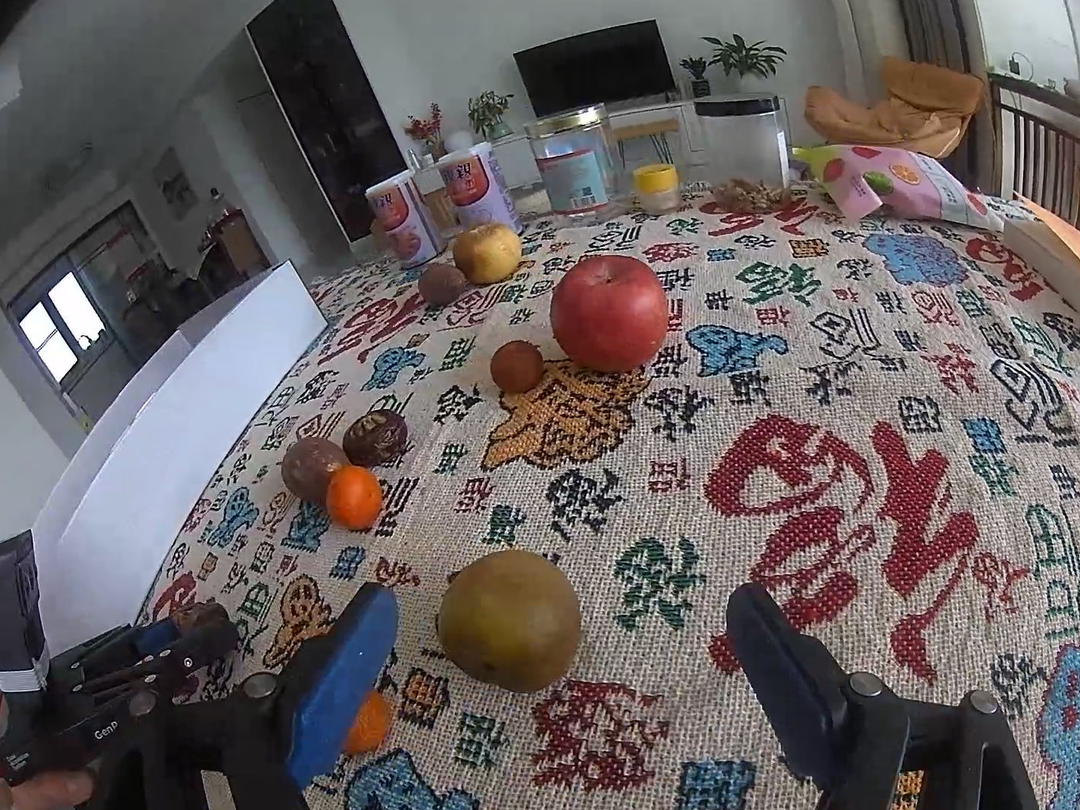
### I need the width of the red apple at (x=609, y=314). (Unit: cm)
Approximately 6.2 cm.

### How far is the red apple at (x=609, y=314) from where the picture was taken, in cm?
Approximately 22.3 cm.

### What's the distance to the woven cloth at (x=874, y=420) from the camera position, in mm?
Approximately 180 mm.

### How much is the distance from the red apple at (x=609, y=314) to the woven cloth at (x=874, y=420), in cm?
Approximately 13.9 cm.

